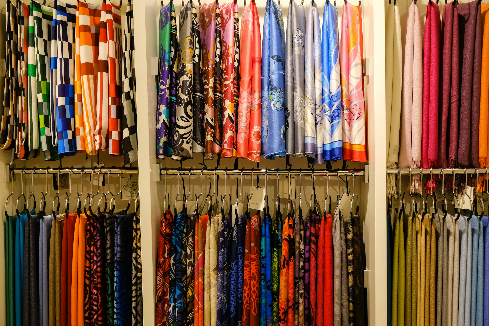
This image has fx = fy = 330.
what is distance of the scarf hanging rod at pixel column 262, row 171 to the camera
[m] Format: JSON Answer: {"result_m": 1.46}
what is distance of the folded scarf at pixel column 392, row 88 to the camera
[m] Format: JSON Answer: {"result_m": 1.47}
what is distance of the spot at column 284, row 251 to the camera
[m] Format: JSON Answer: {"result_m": 1.40}
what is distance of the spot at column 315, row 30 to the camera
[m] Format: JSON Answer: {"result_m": 1.42}
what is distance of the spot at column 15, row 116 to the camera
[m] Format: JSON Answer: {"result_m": 1.53}
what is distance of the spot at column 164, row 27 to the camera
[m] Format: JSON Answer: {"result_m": 1.43}
